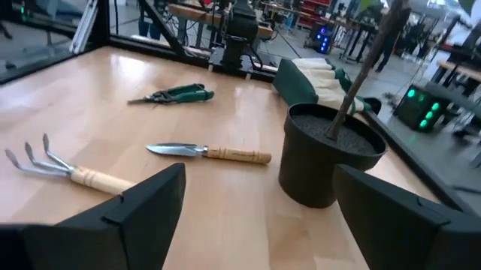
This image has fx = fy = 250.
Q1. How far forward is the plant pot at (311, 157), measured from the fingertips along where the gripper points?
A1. Roughly 5.6in.

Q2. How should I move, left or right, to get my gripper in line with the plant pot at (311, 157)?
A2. Right.

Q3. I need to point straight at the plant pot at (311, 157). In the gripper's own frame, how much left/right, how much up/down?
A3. Right by 2.6in and down by 2.3in.

